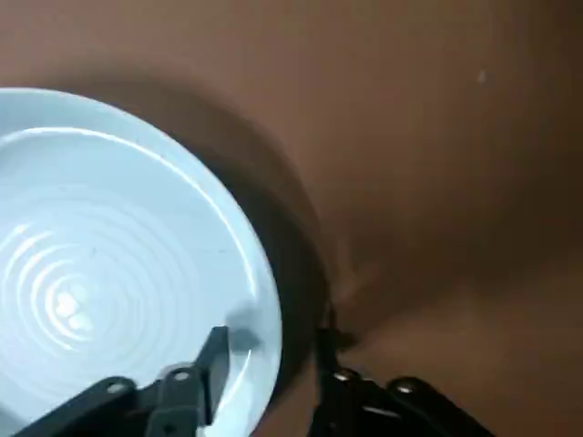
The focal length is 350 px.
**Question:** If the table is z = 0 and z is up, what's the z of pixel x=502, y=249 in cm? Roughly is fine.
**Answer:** 0 cm.

